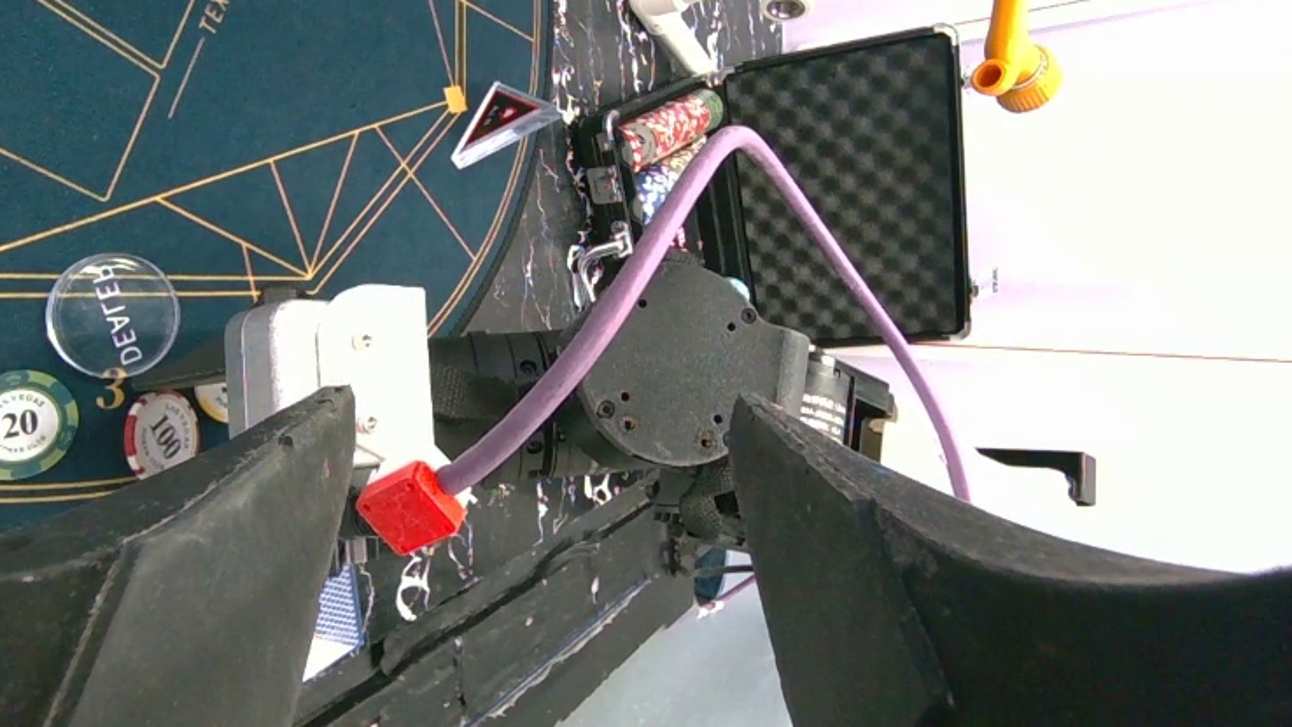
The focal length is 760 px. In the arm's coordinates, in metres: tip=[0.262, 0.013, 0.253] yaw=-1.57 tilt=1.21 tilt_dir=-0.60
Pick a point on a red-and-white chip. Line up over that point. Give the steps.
Red-and-white chip: pixel (163, 442)
Where the gripper would land: (26, 362)
Error right in the picture ≈ 0.050 m
Error up in the picture ≈ -0.036 m
Picture right, in the arm's axes = (cos(yaw), sin(yaw)) = (cos(-1.57), sin(-1.57)) = (0.001, -1.000)
Picture up, in the arm's axes = (-sin(yaw), cos(yaw)) = (1.000, 0.001)
Move = error right · picture right + error up · picture up = 0.050 · (0.001, -1.000) + (-0.036) · (1.000, 0.001) = (-0.036, -0.050) m
New position = tip + move = (0.262, 0.013) + (-0.036, -0.050) = (0.226, -0.037) m
Length of the move = √((-0.036)² + (-0.050)²) = 0.062 m
Already lined up (within 0.02 m)? 0.062 ≥ 0.02, so no
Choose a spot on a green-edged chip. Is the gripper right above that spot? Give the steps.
Green-edged chip: pixel (14, 428)
Where the gripper would land: (26, 362)
Error right in the picture ≈ -0.004 m
Error up in the picture ≈ -0.024 m
Picture right, in the arm's axes = (cos(yaw), sin(yaw)) = (cos(-1.57), sin(-1.57)) = (0.001, -1.000)
Picture up, in the arm's axes = (-sin(yaw), cos(yaw)) = (1.000, 0.001)
Move = error right · picture right + error up · picture up = -0.004 · (0.001, -1.000) + (-0.024) · (1.000, 0.001) = (-0.024, 0.004) m
New position = tip + move = (0.262, 0.013) + (-0.024, 0.004) = (0.238, 0.017) m
Length of the move = √((-0.024)² + 0.004²) = 0.024 m
Lined up (within 0.02 m)? 0.024 ≥ 0.02, so no
